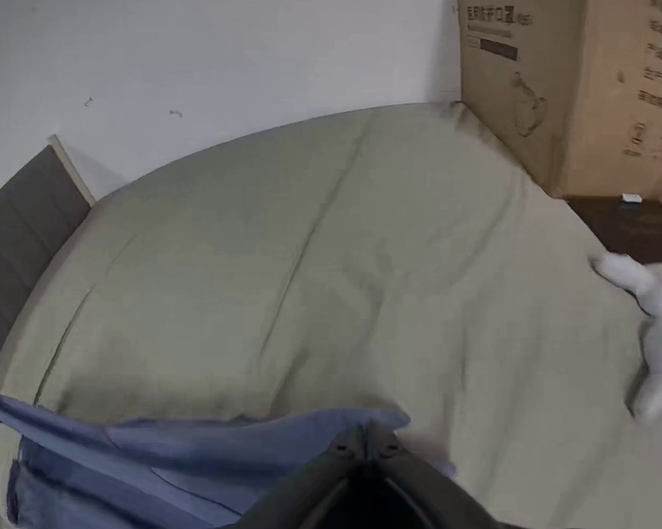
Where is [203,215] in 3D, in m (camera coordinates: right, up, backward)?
(-0.262, 0.105, -0.596)

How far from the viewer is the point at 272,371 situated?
0.995 ft

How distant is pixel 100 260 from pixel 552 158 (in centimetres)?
97.5

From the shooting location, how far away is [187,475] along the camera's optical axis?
0.202m

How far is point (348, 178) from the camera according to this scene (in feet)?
1.808

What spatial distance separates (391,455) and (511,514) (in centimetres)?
19.7

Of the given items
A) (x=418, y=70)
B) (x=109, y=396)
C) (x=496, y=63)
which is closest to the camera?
(x=109, y=396)

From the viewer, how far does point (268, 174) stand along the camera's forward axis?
65.0 centimetres

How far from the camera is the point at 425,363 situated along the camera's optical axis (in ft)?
0.884

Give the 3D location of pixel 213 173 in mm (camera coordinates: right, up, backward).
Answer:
(-313, 247, -762)

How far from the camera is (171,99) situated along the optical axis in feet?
2.830

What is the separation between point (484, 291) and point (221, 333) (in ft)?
1.042

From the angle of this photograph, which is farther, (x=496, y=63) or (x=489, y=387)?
(x=496, y=63)

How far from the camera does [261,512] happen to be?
55 millimetres

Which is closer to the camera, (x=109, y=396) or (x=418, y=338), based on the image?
(x=418, y=338)

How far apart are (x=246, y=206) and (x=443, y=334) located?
1.423 feet

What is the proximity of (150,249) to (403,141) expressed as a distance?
1.910 ft

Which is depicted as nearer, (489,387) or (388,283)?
(489,387)

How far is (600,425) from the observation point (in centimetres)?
17.4

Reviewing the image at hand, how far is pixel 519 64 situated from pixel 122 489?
847 mm

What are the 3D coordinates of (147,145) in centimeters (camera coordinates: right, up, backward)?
(-69.2, 46.5, -97.6)

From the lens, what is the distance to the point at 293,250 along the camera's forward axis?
17.15 inches

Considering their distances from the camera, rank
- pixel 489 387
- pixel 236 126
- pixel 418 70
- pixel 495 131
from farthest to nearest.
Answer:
pixel 236 126 > pixel 418 70 > pixel 495 131 > pixel 489 387
